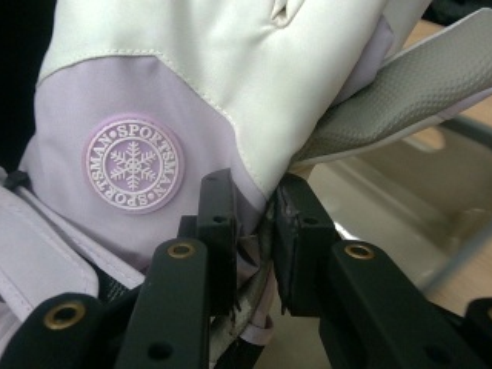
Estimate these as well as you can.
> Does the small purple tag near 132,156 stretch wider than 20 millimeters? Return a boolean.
true
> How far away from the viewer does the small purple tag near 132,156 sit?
104 millimeters.
